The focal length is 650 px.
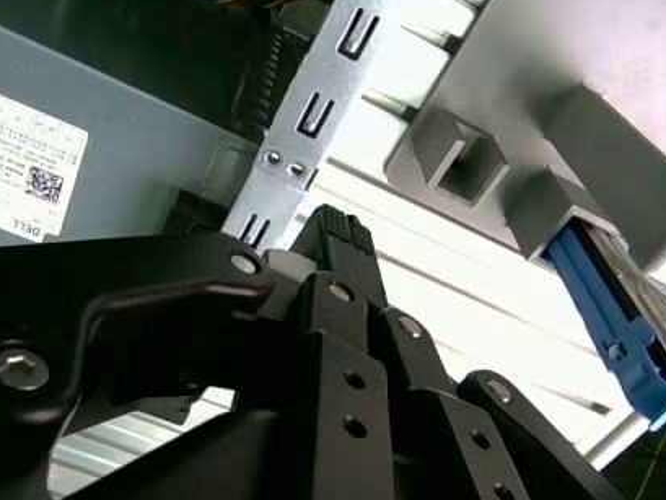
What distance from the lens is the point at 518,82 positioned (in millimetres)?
333

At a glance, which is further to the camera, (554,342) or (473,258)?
(554,342)

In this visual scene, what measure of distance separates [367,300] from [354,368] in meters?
0.033

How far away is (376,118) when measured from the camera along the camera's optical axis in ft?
1.133

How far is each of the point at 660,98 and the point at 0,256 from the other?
0.338 m

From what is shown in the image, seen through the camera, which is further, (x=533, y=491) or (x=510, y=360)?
(x=510, y=360)

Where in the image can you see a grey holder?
(590, 147)

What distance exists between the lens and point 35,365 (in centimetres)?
7.0

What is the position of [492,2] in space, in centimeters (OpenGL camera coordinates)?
(7.5, 11.6, -31.4)

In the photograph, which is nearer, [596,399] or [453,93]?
[453,93]

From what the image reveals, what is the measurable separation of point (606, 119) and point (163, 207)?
0.212 metres

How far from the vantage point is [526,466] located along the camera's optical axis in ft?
0.351

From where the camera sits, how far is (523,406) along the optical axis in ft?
0.389

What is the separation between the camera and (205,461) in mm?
76

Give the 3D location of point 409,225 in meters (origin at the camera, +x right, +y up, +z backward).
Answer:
(0.044, 0.014, -0.379)

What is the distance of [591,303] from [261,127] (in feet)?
0.578

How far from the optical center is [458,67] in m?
0.329

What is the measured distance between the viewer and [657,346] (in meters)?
0.254
